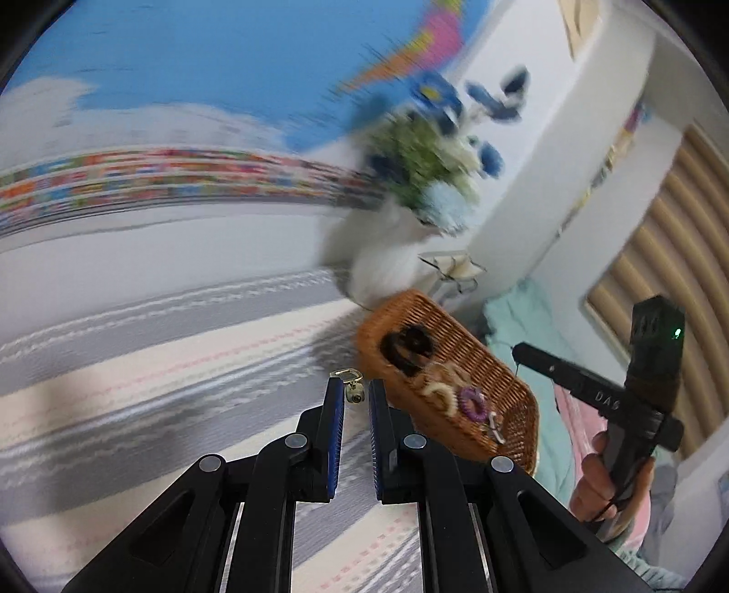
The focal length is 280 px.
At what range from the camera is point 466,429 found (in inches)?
10.56

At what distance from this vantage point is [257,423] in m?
0.246

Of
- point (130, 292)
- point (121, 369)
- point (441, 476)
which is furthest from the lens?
point (130, 292)

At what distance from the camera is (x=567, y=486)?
41.3 cm

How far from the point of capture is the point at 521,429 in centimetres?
34.4

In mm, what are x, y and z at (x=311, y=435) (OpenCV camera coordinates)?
(-15, 40, 83)

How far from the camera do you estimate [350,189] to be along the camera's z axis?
1.212ft

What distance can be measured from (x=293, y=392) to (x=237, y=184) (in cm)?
23.0

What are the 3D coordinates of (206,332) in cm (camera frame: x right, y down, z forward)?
(-16.8, 2.3, 27.9)

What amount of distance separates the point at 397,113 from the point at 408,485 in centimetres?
38.7

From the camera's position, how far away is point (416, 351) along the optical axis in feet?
1.287

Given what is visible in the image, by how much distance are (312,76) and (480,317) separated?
0.638m

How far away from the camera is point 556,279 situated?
1.219 meters

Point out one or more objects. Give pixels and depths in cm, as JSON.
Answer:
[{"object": "gold earring", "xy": [353, 387], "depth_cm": 12.8}]

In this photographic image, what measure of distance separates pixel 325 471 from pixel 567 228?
1.577 metres

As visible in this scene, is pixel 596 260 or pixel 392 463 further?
pixel 596 260

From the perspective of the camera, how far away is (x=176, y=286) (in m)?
0.284

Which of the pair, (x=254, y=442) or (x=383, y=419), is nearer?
(x=383, y=419)
